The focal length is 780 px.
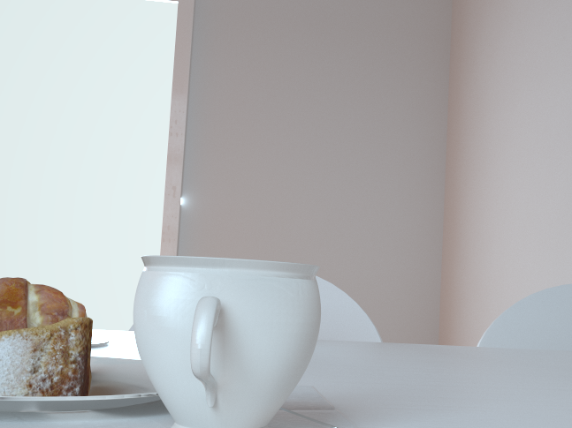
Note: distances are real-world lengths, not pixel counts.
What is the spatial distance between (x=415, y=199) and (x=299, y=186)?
51cm

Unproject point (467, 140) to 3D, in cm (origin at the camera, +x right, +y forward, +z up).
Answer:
(72, 309, 29)

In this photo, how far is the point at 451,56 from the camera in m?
3.40

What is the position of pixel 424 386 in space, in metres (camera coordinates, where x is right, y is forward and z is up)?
(0.10, 0.53, -0.12)

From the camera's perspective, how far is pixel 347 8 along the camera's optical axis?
134 inches

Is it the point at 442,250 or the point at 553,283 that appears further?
the point at 442,250

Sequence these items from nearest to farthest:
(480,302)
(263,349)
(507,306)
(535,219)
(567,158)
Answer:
(263,349) → (567,158) → (535,219) → (507,306) → (480,302)

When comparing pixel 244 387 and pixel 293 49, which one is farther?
pixel 293 49

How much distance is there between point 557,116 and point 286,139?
52.3 inches

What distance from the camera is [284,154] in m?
3.31

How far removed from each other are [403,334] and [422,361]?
8.50ft

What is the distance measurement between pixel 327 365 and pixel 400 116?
9.23ft

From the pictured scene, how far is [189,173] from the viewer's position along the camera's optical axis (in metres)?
3.27

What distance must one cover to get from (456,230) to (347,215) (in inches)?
18.4

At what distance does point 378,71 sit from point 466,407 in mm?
3050

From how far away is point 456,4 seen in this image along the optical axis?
3.37 meters

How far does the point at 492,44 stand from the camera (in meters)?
2.86

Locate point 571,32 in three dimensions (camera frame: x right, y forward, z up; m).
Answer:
(0.81, 2.19, 0.52)

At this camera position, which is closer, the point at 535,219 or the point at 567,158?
the point at 567,158

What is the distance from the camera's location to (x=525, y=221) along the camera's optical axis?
7.99 feet

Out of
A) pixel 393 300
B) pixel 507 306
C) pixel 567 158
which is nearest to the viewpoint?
pixel 567 158

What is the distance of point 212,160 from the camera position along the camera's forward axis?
328 cm

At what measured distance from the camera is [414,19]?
3.42 m
